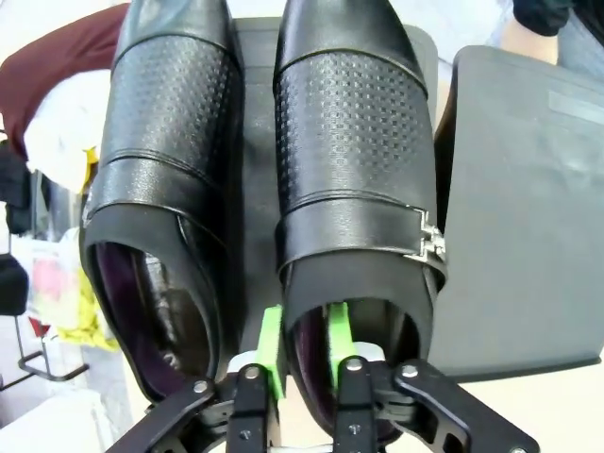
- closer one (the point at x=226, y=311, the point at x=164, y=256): the point at x=164, y=256
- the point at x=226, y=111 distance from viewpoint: 175 mm
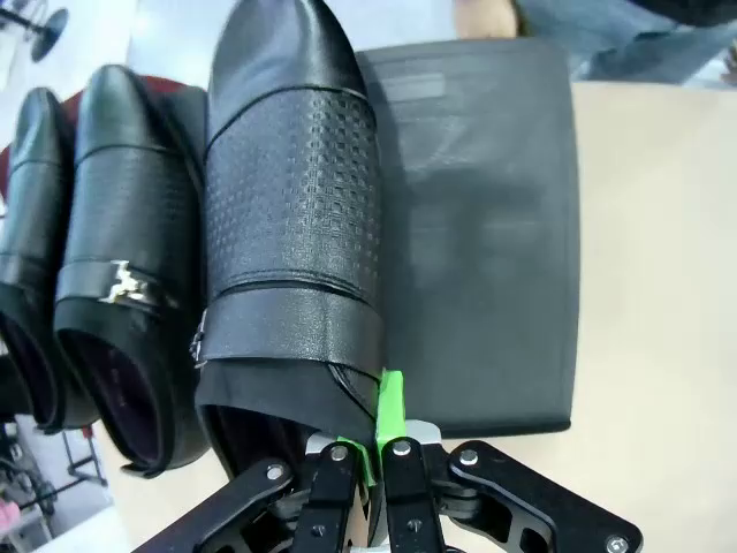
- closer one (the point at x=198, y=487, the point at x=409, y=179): the point at x=409, y=179
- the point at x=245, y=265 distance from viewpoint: 127 mm
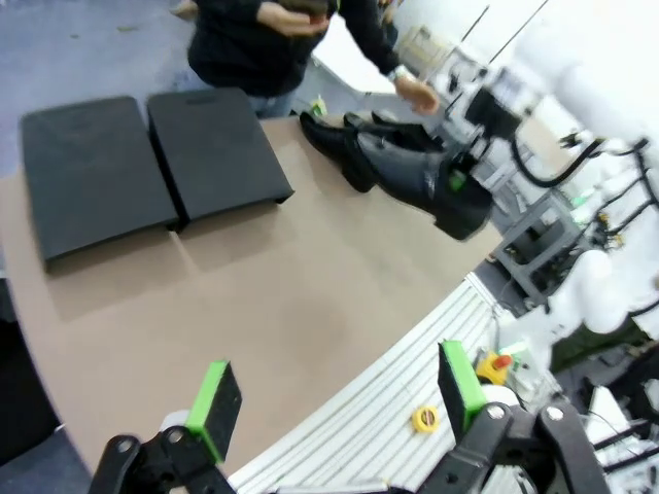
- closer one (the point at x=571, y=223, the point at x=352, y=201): the point at x=352, y=201
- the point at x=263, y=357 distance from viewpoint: 537 mm
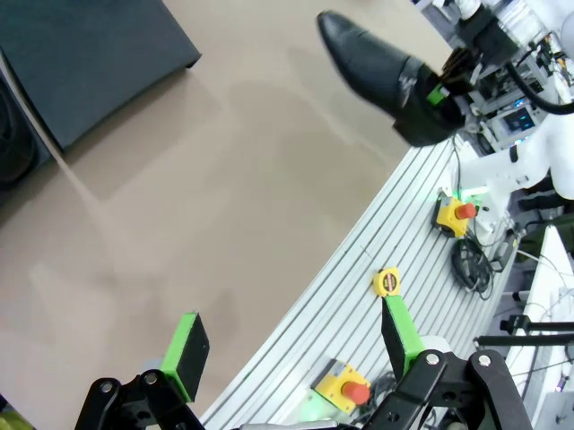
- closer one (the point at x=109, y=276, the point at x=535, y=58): the point at x=109, y=276
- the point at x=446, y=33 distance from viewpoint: 2292 mm
